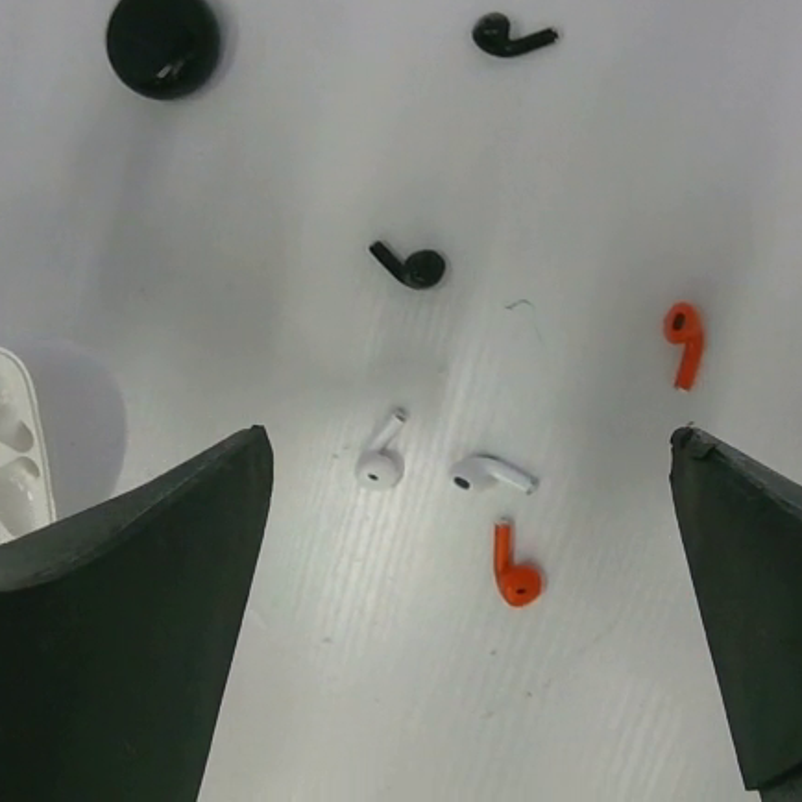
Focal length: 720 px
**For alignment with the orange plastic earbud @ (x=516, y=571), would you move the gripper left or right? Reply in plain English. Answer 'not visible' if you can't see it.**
Right, that's it.

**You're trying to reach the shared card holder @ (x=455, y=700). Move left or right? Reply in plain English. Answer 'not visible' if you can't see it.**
not visible

